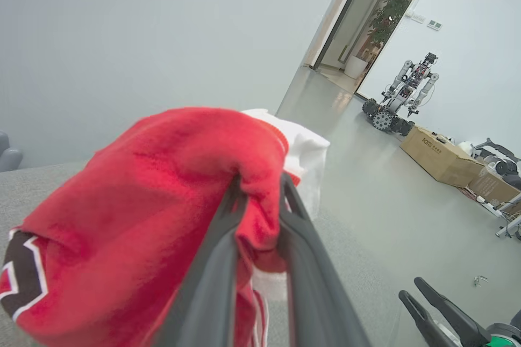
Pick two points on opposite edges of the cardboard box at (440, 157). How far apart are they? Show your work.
Physical size ≈ 29.5 cm
Opposite edges: (429, 173), (451, 143)
Size in the image = sqrt((451 - 429)^2 + (173 - 143)^2) = 37 px
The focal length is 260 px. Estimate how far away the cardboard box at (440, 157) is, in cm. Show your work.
Depth = focal length * physical size / size in the image = 260 * 29.5 / 37 = 207.3 cm
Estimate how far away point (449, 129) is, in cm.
274.9
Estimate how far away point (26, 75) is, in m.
0.460
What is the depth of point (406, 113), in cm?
280.8
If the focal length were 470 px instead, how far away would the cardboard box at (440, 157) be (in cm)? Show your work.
Depth = focal length * physical size / size in the image = 470 * 29.5 / 37 = 374.7 cm
